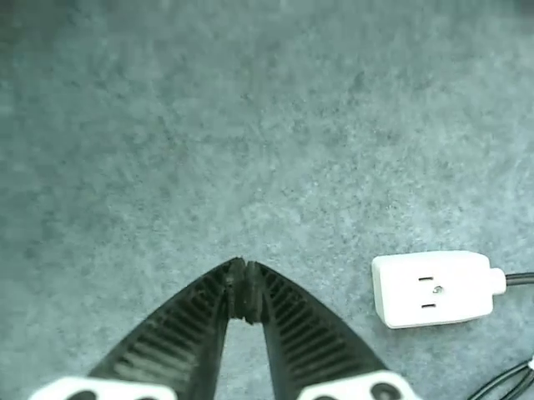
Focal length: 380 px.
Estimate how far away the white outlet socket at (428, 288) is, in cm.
17.1
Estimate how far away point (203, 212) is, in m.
0.192
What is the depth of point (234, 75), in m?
0.189
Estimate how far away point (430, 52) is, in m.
0.185
